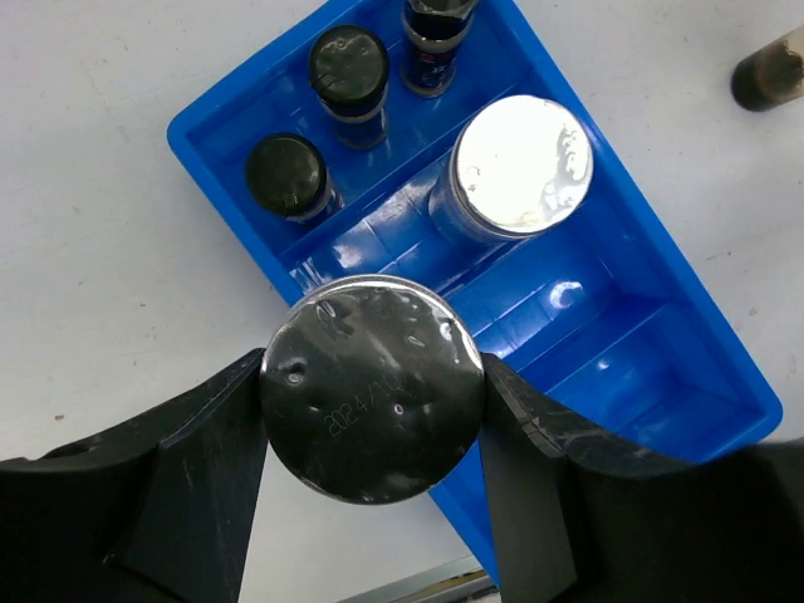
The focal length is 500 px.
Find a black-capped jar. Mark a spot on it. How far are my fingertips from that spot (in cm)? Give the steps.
Where the fingertips would meet: at (374, 361), depth ~ 14.9 cm
Black-capped jar: at (349, 63), depth ~ 24.2 cm
Ahead = object depth - fingertip depth = 24.2 - 14.9 = 9.3 cm
Right of the fingertips ~ -1.6 cm
Down from the fingertips ~ -13.7 cm
Straight-line distance = sqrt(ahead**2 + right**2 + down**2) = sqrt(9.3**2 + (-1.6)**2 + (-13.7)**2) = 16.6 cm
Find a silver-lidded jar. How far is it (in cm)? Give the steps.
Position in the image: (515, 179)
Edge pixels: (454, 147), (576, 209)
Size in the image = sqrt((576 - 454)**2 + (209 - 147)**2) = 137 px
True size ~ 5.7 cm
Depth = focal length * true size / size in the image = 500 * 5.7 / 137 = 20.8 cm
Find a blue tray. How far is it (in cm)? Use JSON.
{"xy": [596, 308], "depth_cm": 35.9}
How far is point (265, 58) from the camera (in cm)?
26.3
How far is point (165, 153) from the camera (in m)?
0.350
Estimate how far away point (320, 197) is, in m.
0.255
